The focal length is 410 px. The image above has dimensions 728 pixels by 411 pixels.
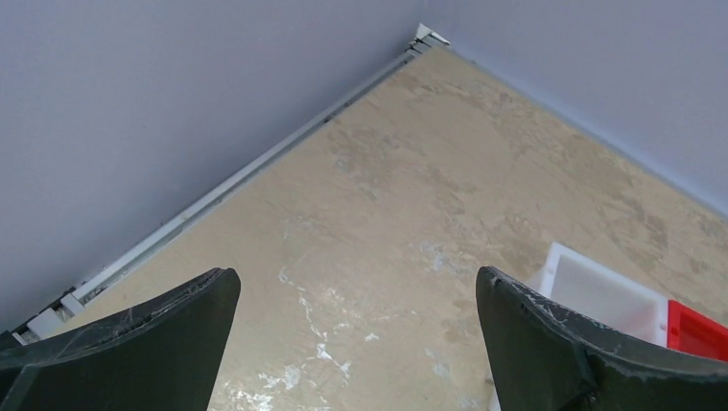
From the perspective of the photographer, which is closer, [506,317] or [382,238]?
[506,317]

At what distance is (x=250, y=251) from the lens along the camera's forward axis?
0.430 meters

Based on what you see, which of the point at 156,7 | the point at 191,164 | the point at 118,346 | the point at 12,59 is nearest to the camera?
the point at 118,346

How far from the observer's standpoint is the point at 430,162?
1.769 ft

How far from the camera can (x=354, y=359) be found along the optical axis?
38.4 centimetres

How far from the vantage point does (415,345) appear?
1.313 ft

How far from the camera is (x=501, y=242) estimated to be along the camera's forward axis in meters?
0.484

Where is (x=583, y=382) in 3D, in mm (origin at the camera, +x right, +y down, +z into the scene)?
(40, 32, 73)

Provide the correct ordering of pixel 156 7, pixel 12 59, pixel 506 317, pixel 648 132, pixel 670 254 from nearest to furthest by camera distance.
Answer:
pixel 506 317
pixel 12 59
pixel 156 7
pixel 670 254
pixel 648 132

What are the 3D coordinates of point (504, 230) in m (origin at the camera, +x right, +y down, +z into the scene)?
(0.170, 0.030, 0.495)

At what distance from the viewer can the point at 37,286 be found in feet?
1.258

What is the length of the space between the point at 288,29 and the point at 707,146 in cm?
58.9

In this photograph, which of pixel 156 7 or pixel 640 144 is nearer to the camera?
pixel 156 7

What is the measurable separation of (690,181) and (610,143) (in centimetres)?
12.3

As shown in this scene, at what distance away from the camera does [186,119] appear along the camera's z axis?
413 mm

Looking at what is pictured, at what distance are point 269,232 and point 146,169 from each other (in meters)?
0.134

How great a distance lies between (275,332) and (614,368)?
358 millimetres

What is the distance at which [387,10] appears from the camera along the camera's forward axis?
1.968 ft

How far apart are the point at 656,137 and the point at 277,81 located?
0.552m

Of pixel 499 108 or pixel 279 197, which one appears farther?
pixel 499 108

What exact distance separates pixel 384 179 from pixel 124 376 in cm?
43.9

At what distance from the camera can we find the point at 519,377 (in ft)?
0.344

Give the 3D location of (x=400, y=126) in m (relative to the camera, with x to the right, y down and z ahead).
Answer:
(0.050, -0.108, 0.569)
